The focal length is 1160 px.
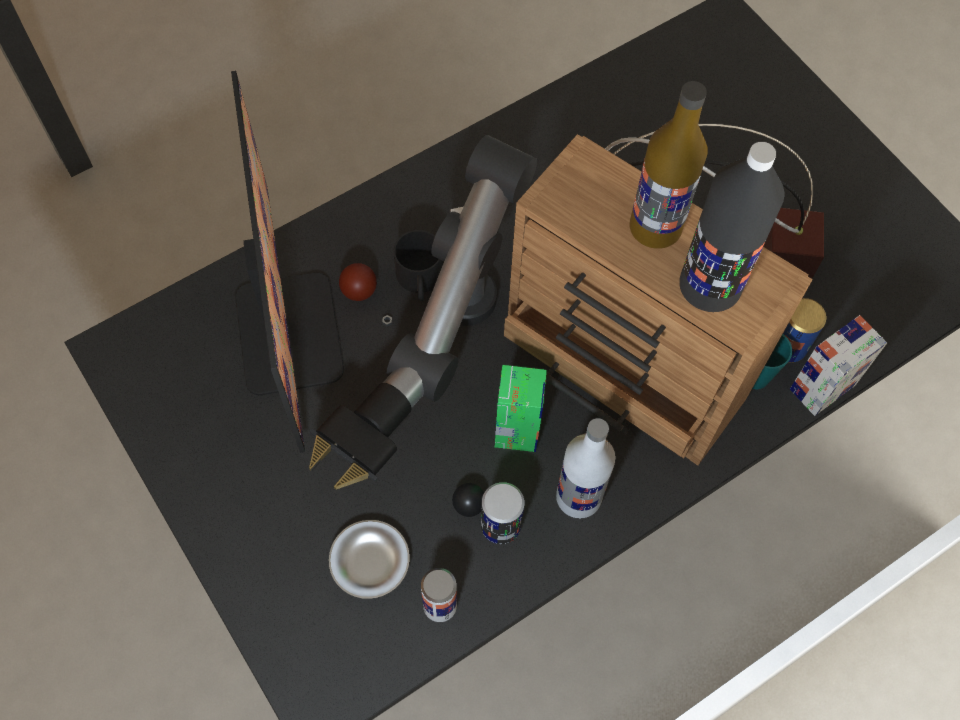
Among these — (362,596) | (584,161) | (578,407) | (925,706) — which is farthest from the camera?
(925,706)

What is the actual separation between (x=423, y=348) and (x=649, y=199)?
1.608 feet

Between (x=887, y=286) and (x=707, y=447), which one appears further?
(x=887, y=286)

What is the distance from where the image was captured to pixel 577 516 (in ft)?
6.237

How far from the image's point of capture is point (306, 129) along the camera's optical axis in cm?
326.8

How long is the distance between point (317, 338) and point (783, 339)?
2.614 feet

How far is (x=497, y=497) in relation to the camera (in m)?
1.794

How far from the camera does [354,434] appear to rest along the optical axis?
180.8 centimetres

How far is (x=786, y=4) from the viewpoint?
3.488 meters

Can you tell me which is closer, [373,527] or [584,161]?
[584,161]

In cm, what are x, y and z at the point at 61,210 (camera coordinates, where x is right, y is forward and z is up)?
(-113.3, 314.3, 40.5)

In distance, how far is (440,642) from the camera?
1819 millimetres

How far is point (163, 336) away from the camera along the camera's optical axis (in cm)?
204.1

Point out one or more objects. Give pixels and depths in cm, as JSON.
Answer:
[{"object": "can", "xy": [804, 327], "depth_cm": 192.8}]

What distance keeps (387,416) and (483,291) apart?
0.334 meters

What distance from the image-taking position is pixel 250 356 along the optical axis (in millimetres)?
2015

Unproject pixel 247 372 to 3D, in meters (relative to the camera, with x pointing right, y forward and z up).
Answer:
(-0.401, 2.002, -0.022)

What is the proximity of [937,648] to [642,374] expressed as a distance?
1345 millimetres
